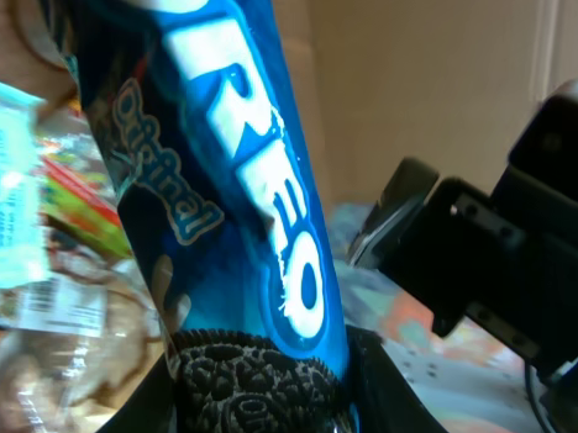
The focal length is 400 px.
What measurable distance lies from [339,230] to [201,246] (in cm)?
104.1

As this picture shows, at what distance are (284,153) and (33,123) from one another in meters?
0.237

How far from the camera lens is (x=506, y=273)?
0.696ft

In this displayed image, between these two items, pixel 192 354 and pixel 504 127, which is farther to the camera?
pixel 504 127

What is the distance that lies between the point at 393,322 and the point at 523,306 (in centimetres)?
99.1

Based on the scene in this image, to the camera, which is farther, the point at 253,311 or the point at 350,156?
the point at 350,156

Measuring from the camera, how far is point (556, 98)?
17.5cm

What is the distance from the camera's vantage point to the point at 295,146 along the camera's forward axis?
0.078m

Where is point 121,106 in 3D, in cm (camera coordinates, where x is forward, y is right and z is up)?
(7.3, -3.1, 2.1)

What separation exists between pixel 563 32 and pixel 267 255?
0.914 metres

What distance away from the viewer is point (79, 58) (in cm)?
7.6

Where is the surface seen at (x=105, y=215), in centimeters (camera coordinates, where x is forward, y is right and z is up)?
(26.3, -12.4, 0.1)

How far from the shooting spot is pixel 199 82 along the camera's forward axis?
0.223ft

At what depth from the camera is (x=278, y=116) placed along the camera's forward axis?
0.248 feet

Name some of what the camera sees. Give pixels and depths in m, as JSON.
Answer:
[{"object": "pack", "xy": [240, 178], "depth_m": 0.068}]

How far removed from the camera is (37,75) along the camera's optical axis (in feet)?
0.857

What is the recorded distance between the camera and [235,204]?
68 mm
